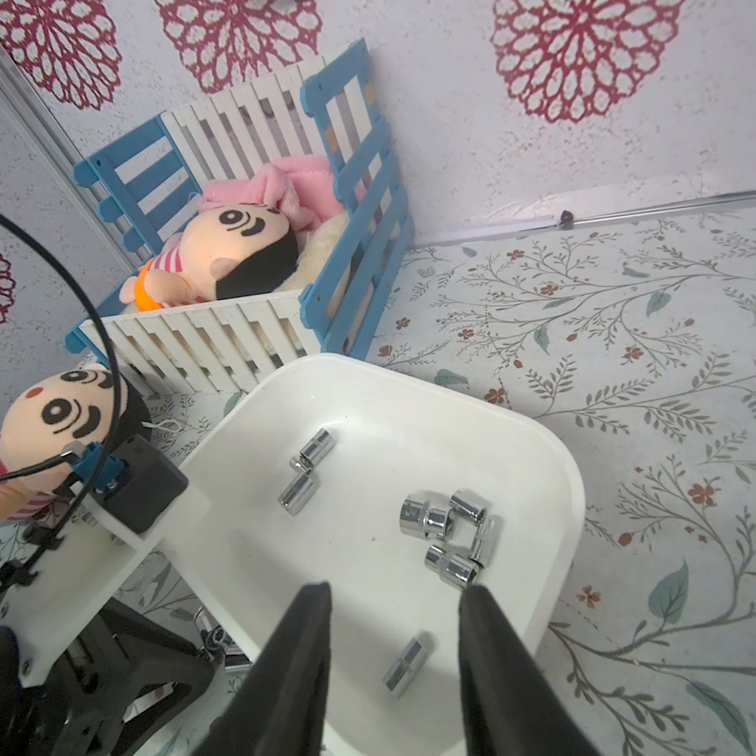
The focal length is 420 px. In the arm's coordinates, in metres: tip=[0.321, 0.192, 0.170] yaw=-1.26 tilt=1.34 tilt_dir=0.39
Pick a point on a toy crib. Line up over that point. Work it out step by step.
Toy crib: pixel (306, 108)
Going straight down, the gripper lands: below the picture
Offset right in the picture ≈ -0.063 m
Offset up in the picture ≈ 0.360 m
Picture right, in the arm's axes = (cos(yaw), sin(yaw)) = (cos(-1.26), sin(-1.26)) = (0.306, -0.952)
Picture up, in the arm's axes = (-sin(yaw), cos(yaw)) = (0.952, 0.306)
Move = offset right * picture right + offset up * picture up = -0.063 * (0.306, -0.952) + 0.360 * (0.952, 0.306) = (0.323, 0.170) m
Goal = tip + move = (0.321, 0.192) + (0.323, 0.170) = (0.644, 0.362) m
Distance to move = sqrt(0.323^2 + 0.170^2) = 0.365 m
Lined up before the move (within 0.02 m)? 0.365 >= 0.02, so no
